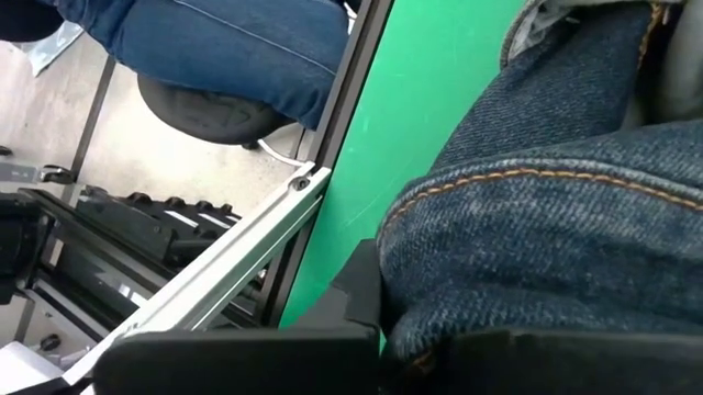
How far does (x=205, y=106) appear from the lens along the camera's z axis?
0.45 m

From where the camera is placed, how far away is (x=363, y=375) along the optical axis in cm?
3.6

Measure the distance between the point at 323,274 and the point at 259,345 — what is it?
0.19 m

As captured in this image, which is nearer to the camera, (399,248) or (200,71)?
(399,248)

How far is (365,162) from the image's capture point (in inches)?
8.44

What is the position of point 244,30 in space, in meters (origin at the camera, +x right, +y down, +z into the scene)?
(-0.116, -0.185, 0.388)

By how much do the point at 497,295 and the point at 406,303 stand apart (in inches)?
0.77

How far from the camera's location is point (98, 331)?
0.29 metres

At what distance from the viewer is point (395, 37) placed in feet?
0.70

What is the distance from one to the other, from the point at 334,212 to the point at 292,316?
72 mm

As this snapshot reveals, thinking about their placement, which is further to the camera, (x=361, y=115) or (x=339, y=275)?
(x=361, y=115)

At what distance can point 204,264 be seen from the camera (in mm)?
174

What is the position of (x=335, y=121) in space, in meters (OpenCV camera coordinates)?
(-0.009, -0.049, 0.226)

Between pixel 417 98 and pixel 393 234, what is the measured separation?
0.14 meters

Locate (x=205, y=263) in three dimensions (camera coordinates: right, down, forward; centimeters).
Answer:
(-7.1, 3.2, 17.4)

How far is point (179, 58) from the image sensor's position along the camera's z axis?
402 mm

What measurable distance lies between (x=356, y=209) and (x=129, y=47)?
1.192ft

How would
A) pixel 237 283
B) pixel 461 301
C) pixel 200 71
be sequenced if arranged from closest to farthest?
pixel 461 301 < pixel 237 283 < pixel 200 71

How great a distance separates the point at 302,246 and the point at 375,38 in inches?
5.36

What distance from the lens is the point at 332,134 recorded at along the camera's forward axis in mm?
226

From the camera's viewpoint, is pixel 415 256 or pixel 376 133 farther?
pixel 376 133

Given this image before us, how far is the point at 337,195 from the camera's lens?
220 mm

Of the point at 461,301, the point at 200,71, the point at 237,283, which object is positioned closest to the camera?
the point at 461,301
